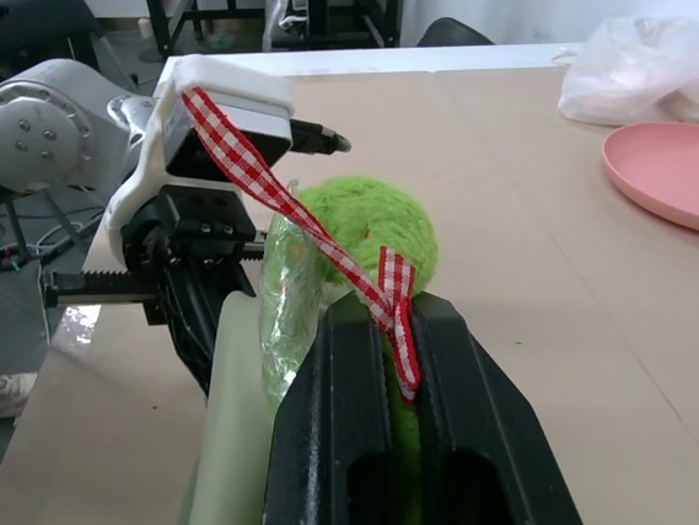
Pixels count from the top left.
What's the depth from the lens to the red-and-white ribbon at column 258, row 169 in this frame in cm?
9.9cm.
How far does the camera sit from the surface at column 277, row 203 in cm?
9.9cm.
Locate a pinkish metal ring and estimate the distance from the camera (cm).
Pinkish metal ring not visible.
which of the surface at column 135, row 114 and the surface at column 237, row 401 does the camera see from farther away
The surface at column 135, row 114.
